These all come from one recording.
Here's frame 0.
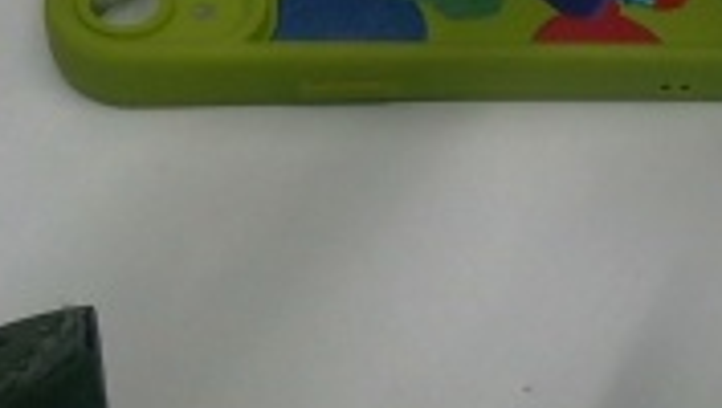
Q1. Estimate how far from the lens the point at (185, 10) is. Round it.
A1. 18 cm

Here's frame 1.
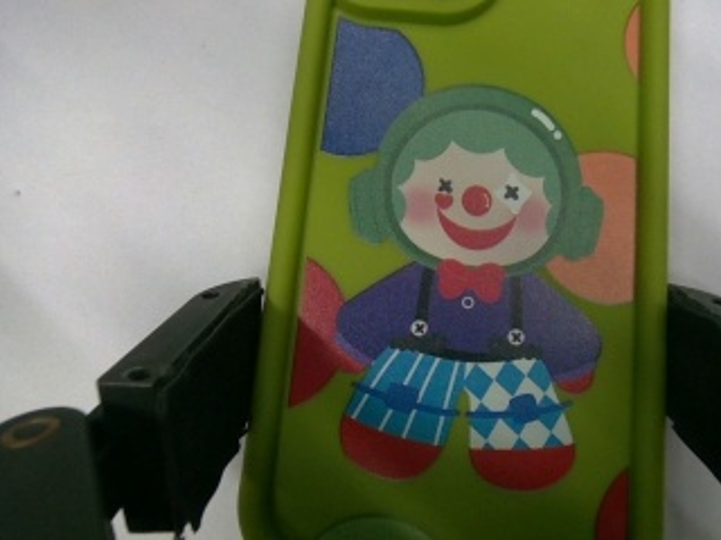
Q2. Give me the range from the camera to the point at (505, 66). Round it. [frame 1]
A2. 8 cm

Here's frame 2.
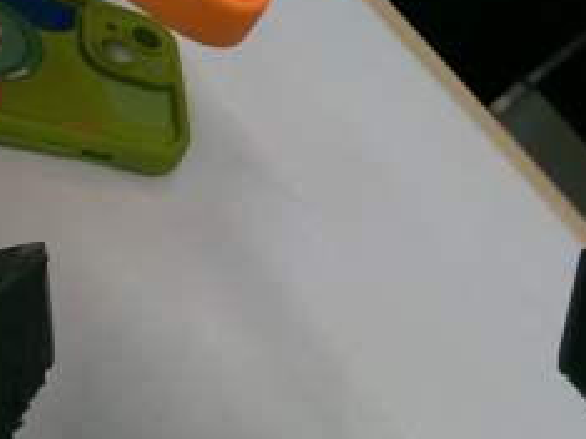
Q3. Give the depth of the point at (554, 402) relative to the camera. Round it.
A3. 25 cm

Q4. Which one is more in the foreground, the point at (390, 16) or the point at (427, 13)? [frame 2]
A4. The point at (390, 16)

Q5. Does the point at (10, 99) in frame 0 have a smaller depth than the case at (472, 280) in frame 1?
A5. No

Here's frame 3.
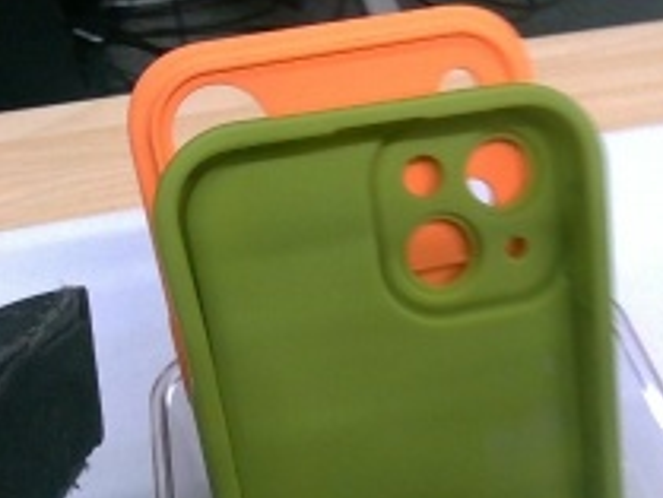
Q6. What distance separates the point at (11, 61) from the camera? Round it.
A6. 110 cm

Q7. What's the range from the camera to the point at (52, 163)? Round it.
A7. 31 cm

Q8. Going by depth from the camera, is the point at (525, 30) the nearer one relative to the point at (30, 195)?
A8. No

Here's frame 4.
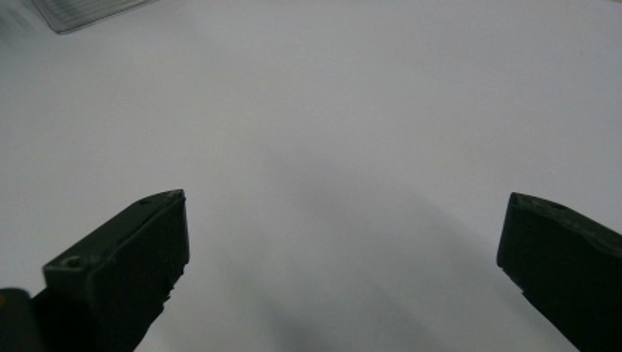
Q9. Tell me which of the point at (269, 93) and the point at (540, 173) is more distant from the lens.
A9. The point at (269, 93)

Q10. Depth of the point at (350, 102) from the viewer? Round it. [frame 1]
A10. 9 cm

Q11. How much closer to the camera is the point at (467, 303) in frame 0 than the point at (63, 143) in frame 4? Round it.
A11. 3 cm

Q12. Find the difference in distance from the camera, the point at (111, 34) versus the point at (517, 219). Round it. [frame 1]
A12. 4 cm

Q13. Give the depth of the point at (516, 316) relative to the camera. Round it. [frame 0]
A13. 16 cm

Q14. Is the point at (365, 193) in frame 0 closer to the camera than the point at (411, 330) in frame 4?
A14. No

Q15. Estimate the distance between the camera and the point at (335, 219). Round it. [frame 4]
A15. 15 cm

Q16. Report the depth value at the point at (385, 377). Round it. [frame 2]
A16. 20 cm

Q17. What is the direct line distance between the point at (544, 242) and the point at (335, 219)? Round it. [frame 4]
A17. 9 cm

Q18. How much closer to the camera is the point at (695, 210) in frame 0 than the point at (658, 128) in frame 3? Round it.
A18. 11 cm

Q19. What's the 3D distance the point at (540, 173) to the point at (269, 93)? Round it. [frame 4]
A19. 16 cm

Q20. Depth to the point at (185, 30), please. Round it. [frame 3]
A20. 149 cm

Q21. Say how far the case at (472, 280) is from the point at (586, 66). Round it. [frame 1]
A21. 4 cm

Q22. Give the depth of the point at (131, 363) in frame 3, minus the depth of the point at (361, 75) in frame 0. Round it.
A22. 5 cm

